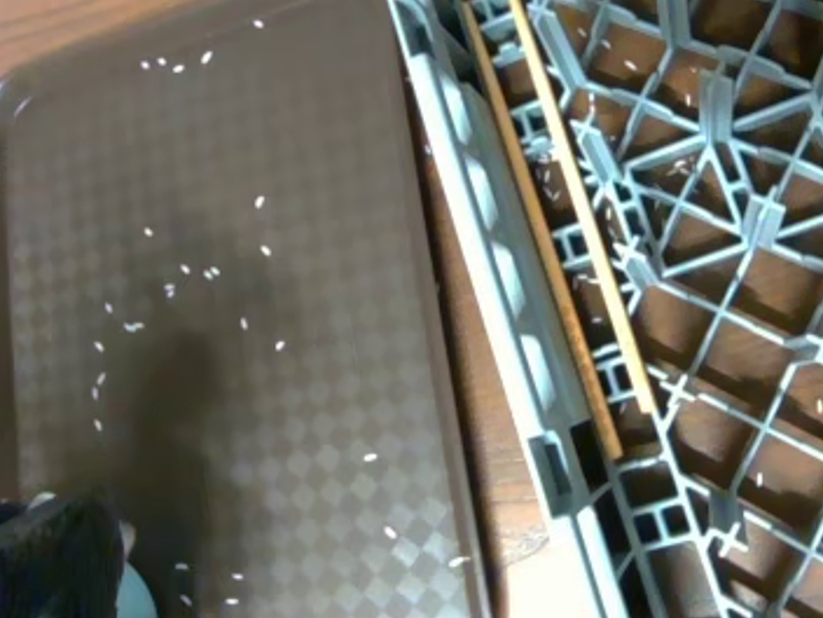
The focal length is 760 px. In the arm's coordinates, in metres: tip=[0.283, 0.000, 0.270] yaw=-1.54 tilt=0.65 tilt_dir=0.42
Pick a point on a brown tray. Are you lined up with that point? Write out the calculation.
Brown tray: at (274, 452)
Where the gripper would land if lowered vertically: (657, 435)
Error right in the picture ≈ -0.206 m
Error up in the picture ≈ -0.014 m
Picture right, in the arm's axes = (cos(yaw), sin(yaw)) = (cos(-1.54), sin(-1.54)) = (0.031, -1.000)
Picture up, in the arm's axes = (-sin(yaw), cos(yaw)) = (1.000, 0.031)
Move = error right × picture right + error up × picture up = -0.206 × (0.031, -1.000) + (-0.014) × (1.000, 0.031) = (-0.020, 0.206) m
New position = tip + move = (0.283, 0.000) + (-0.020, 0.206) = (0.263, 0.206) m
Distance to move = √((-0.020)² + 0.206²) = 0.207 m
Lined up (within 0.02 m)? 0.207 ≥ 0.02, so no
